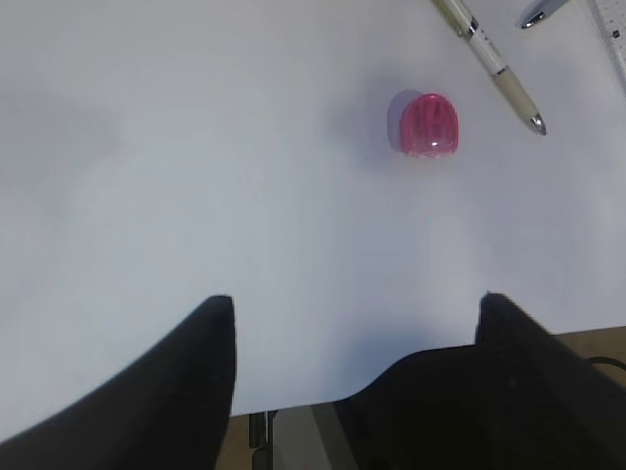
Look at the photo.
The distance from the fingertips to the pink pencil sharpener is 24 centimeters.
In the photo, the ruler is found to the right of the gripper.
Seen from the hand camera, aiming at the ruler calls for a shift up.
